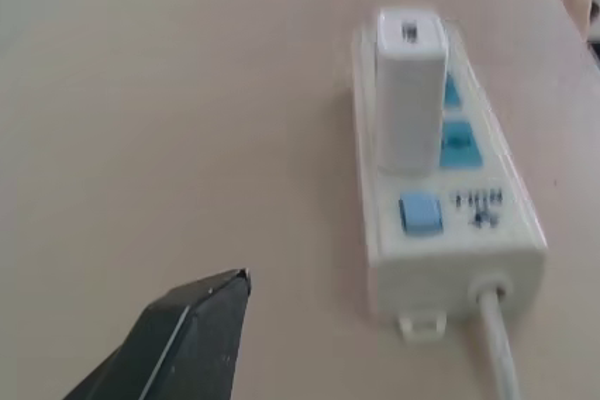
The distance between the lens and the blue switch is 7.0 inches.
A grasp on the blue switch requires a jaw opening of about 0.5 inches.
